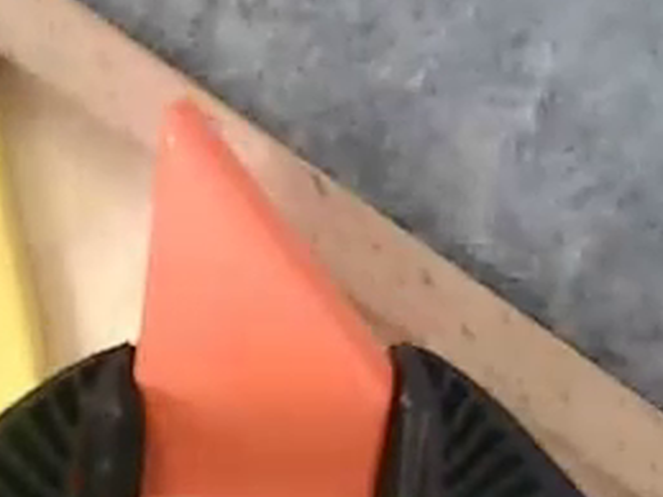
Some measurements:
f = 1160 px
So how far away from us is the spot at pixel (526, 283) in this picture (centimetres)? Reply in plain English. I'd say 15.4 cm.
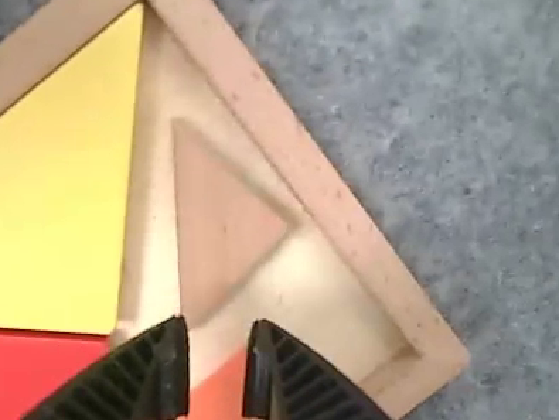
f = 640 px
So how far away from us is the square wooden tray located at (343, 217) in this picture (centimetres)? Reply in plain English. I'd say 14.7 cm.
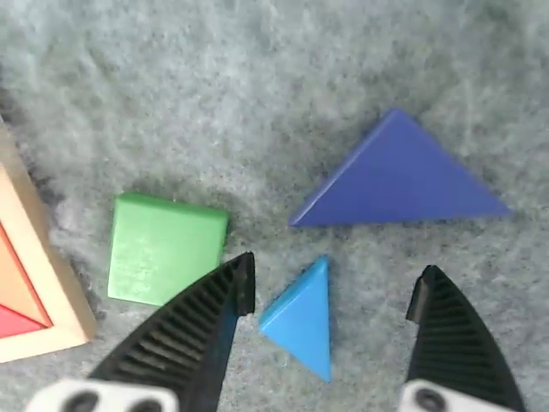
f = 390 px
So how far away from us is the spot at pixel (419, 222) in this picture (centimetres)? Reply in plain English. I'd say 13.1 cm.
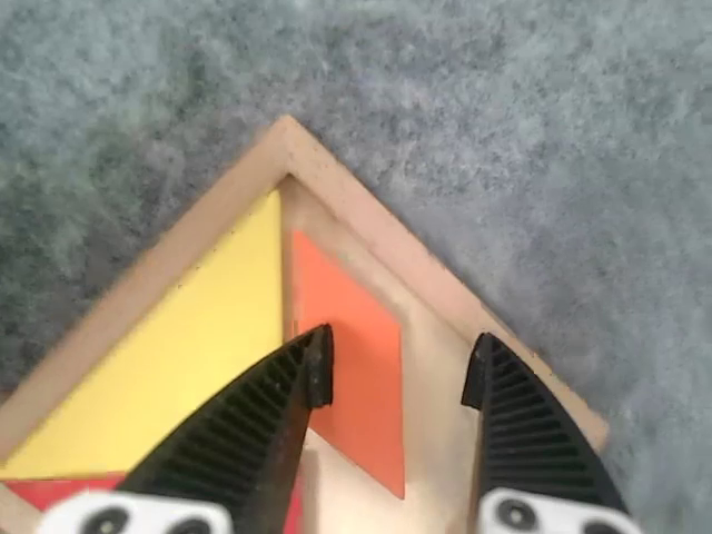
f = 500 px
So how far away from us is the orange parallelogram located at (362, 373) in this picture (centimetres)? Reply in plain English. I'd say 13.4 cm.
